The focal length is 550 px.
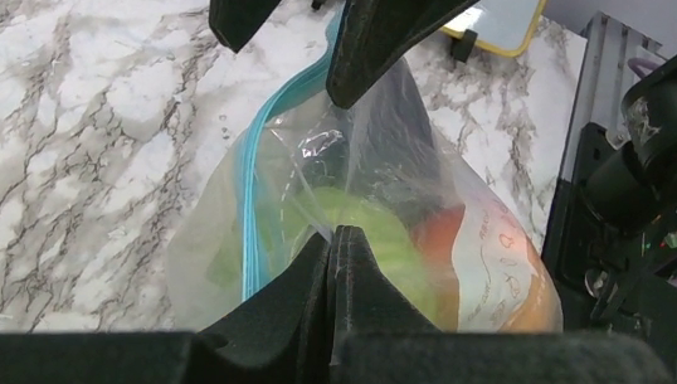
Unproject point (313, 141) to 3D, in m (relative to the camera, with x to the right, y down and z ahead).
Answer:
(-0.008, -0.017, 0.178)

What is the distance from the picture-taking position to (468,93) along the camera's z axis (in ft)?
1.709

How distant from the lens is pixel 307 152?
0.175 m

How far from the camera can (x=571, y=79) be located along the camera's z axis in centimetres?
58.2

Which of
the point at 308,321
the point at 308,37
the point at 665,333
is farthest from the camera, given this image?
the point at 308,37

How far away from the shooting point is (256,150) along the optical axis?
160mm

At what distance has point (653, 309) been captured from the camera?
1.420 ft

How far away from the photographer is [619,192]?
17.10 inches

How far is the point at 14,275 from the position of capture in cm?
32.1

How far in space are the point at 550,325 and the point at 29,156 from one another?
0.331 meters

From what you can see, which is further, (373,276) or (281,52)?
(281,52)

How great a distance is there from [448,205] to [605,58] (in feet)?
1.707

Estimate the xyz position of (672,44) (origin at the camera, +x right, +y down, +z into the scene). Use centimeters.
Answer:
(41.9, -18.4, 65.4)

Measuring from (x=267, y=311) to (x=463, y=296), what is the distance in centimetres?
11.6

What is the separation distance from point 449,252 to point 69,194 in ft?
0.877

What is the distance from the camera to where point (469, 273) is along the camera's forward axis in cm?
19.7

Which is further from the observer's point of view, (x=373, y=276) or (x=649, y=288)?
(x=649, y=288)

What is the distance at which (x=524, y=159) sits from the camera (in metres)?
0.492

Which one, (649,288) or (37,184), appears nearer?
(37,184)

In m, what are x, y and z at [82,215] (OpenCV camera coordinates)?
(-0.161, 0.015, 0.351)

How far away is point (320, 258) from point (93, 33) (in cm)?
39.3

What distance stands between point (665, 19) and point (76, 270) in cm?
68.3

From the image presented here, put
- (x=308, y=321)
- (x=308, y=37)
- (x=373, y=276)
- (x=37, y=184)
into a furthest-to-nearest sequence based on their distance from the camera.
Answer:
(x=308, y=37), (x=37, y=184), (x=373, y=276), (x=308, y=321)
